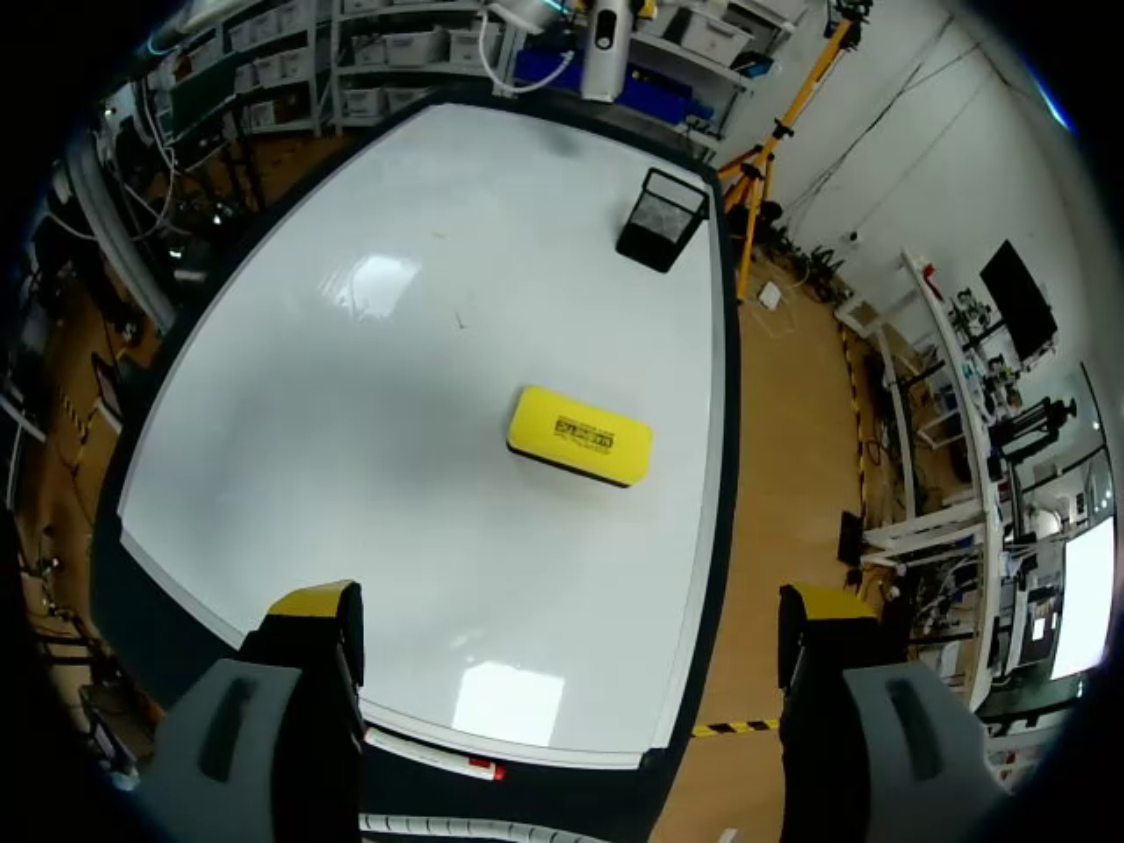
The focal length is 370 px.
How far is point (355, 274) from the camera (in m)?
0.312
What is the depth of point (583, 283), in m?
0.373
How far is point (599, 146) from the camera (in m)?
0.529
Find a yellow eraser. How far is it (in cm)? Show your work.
Position in the image: (559, 431)
Opposite edges: (513, 415), (648, 460)
Span in pixels = √((648 - 513)² + (460 - 415)²) = 142 px
Actual span ≈ 10.9 cm
Distance = focal length · actual span / span in pixels = 370 · 10.9 / 142 = 28.4 cm
